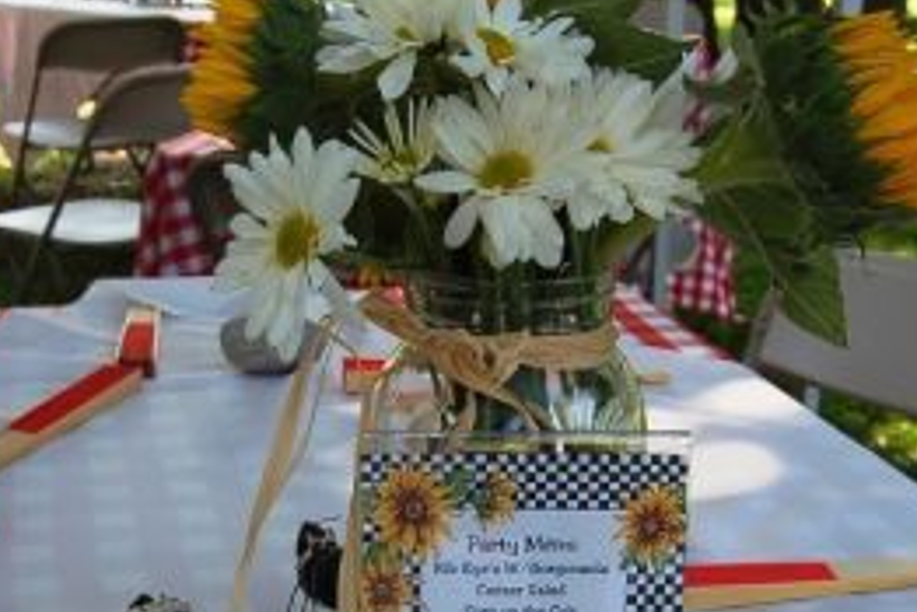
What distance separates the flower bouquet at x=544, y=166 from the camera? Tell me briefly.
I'd estimate 106.1 cm.

